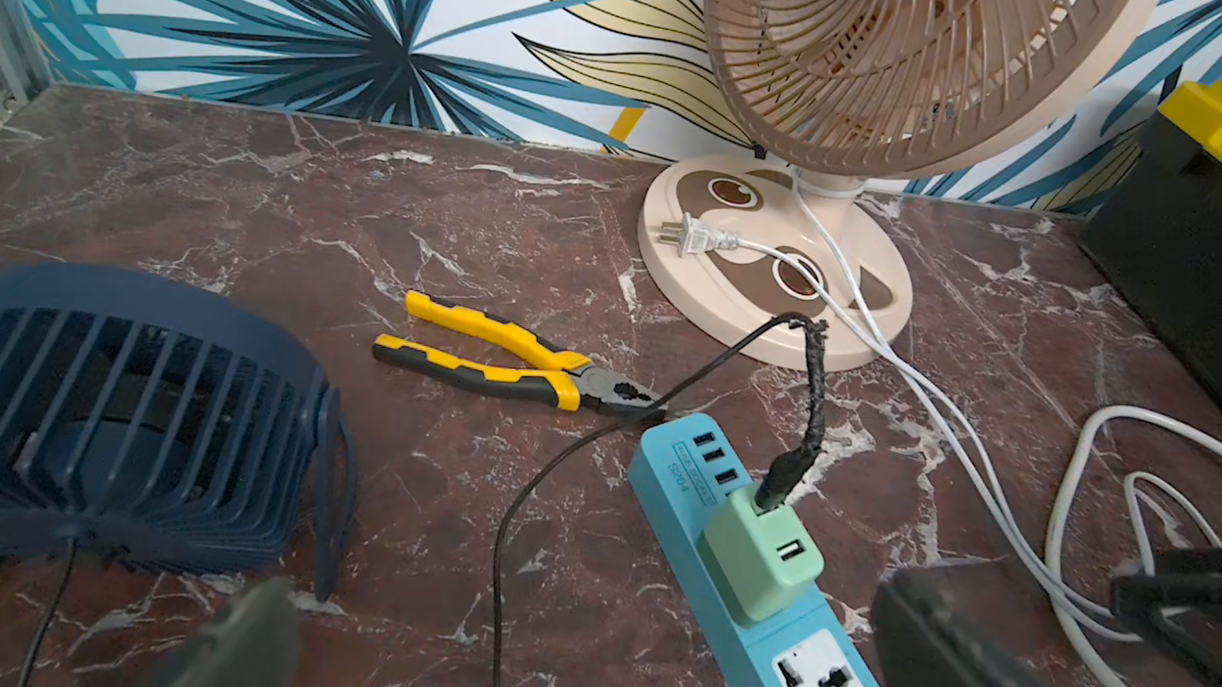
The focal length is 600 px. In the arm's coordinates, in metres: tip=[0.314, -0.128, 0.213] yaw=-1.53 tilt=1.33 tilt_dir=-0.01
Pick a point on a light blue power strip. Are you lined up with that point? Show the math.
Light blue power strip: pixel (682, 493)
Where the gripper would land if it went straight down: below the picture
Offset right in the picture ≈ 0.090 m
Offset up in the picture ≈ 0.118 m
Picture right, in the arm's axes = (cos(yaw), sin(yaw)) = (cos(-1.53), sin(-1.53)) = (0.041, -0.999)
Picture up, in the arm's axes = (-sin(yaw), cos(yaw)) = (0.999, 0.041)
Move = offset right · picture right + offset up · picture up = 0.090 · (0.041, -0.999) + 0.118 · (0.999, 0.041) = (0.122, -0.085) m
Goal = tip + move = (0.314, -0.128) + (0.122, -0.085) = (0.436, -0.213) m
Distance to move = √(0.122² + (-0.085)²) = 0.149 m
Lined up (within 0.02 m)? 0.149 ≥ 0.02, so no
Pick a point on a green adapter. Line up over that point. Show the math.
Green adapter: pixel (759, 549)
Where the gripper would land if it went straight down: below the picture
Offset right in the picture ≈ 0.101 m
Offset up in the picture ≈ 0.073 m
Picture right, in the arm's axes = (cos(yaw), sin(yaw)) = (cos(-1.53), sin(-1.53)) = (0.041, -0.999)
Picture up, in the arm's axes = (-sin(yaw), cos(yaw)) = (0.999, 0.041)
Move = offset right · picture right + offset up · picture up = 0.101 · (0.041, -0.999) + 0.073 · (0.999, 0.041) = (0.077, -0.098) m
Goal = tip + move = (0.314, -0.128) + (0.077, -0.098) = (0.391, -0.226) m
Distance to move = √(0.077² + (-0.098)²) = 0.125 m
Lined up already (within 0.02 m)? 0.125 ≥ 0.02, so no
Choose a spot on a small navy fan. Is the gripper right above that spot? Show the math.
Small navy fan: pixel (114, 415)
Where the gripper would land if it went straight down: below the picture
Offset right in the picture ≈ -0.129 m
Offset up in the picture ≈ 0.071 m
Picture right, in the arm's axes = (cos(yaw), sin(yaw)) = (cos(-1.53), sin(-1.53)) = (0.041, -0.999)
Picture up, in the arm's axes = (-sin(yaw), cos(yaw)) = (0.999, 0.041)
Move = offset right · picture right + offset up · picture up = -0.129 · (0.041, -0.999) + 0.071 · (0.999, 0.041) = (0.066, 0.132) m
Goal = tip + move = (0.314, -0.128) + (0.066, 0.132) = (0.380, 0.004) m
Distance to move = √(0.066² + 0.132²) = 0.148 m
Lined up (within 0.02 m)? 0.148 ≥ 0.02, so no
